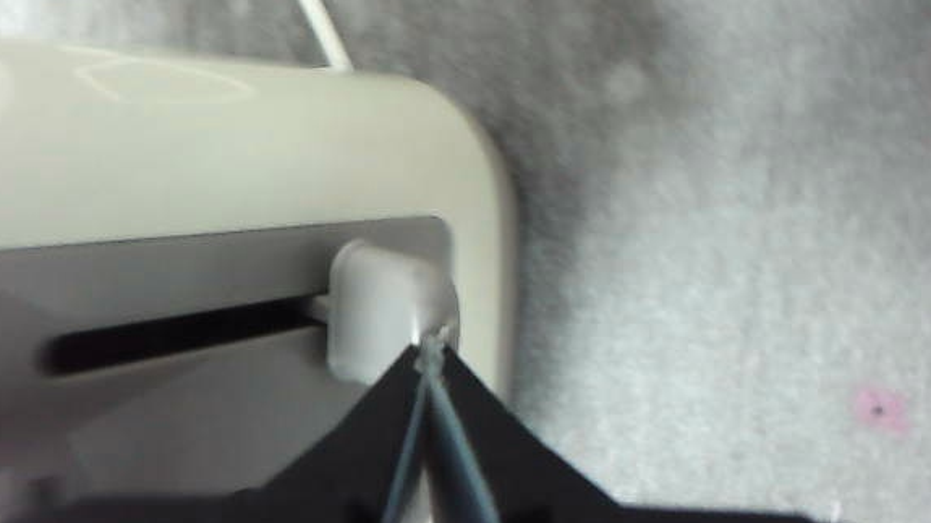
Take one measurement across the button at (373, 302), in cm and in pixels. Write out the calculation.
True span ≈ 2.7 cm
Edge pixels: (327, 337), (428, 262)
Apparent span = √((428 − 327)² + (337 − 262)²) = 126 px
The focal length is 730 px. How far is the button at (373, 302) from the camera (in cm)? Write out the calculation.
Depth = focal length × true span / apparent span = 730 × 2.7 / 126 = 15.6 cm
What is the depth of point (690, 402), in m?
0.187
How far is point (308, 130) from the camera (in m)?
0.161
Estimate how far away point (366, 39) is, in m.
0.263
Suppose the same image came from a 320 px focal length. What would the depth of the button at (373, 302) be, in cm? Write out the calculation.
Depth = focal length × true span / apparent span = 320 × 2.7 / 126 = 6.9 cm
